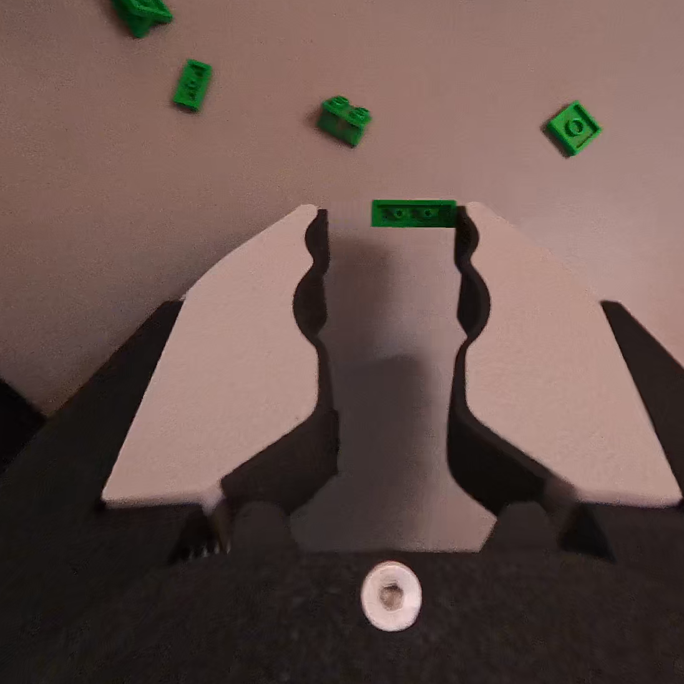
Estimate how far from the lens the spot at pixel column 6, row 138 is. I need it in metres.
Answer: The depth is 0.162 metres.
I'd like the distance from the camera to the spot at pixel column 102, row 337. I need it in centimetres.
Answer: Estimated at 16.7 centimetres.
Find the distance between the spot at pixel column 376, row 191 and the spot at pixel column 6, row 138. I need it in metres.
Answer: The distance is about 0.120 metres.
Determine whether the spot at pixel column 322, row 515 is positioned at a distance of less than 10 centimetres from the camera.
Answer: No.
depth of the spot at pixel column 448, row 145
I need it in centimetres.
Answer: Maybe 17.2 centimetres.
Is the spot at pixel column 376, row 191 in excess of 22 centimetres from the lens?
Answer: No.
